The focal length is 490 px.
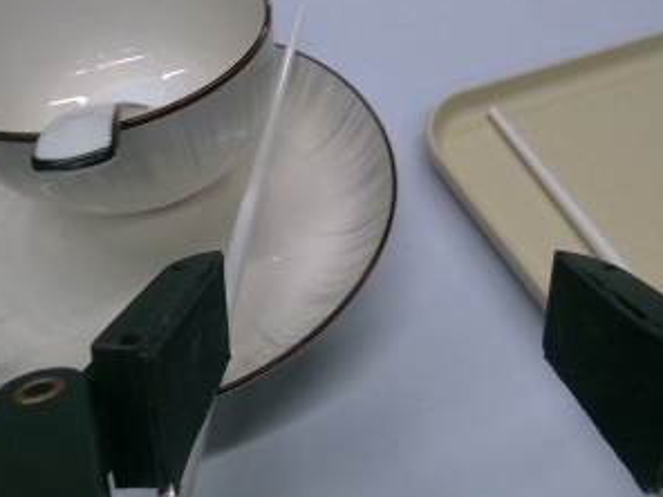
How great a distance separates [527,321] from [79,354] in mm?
156

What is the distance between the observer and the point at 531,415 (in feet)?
0.51

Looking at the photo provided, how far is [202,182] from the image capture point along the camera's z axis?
0.17 m

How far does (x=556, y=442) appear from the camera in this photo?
151 mm

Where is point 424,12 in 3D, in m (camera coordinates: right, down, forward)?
(0.057, -0.144, 0.297)

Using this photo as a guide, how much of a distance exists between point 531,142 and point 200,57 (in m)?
0.15

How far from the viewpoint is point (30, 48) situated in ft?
0.60

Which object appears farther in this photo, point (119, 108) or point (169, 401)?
point (119, 108)

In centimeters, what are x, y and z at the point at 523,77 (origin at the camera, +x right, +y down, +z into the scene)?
(9.5, -8.5, 24.0)

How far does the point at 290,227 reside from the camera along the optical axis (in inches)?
7.59

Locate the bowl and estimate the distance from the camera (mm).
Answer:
(88, 88), 198 mm

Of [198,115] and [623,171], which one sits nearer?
[198,115]

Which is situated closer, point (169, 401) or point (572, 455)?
point (169, 401)

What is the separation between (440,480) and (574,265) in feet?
0.29

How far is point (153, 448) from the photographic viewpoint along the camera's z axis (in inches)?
2.66

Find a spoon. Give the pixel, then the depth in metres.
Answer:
[77,137], 0.106 metres

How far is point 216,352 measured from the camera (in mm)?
92

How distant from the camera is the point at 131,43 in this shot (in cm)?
20.2

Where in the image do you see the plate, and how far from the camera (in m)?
(332, 211), 0.194 m

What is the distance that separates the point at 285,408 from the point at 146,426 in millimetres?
96
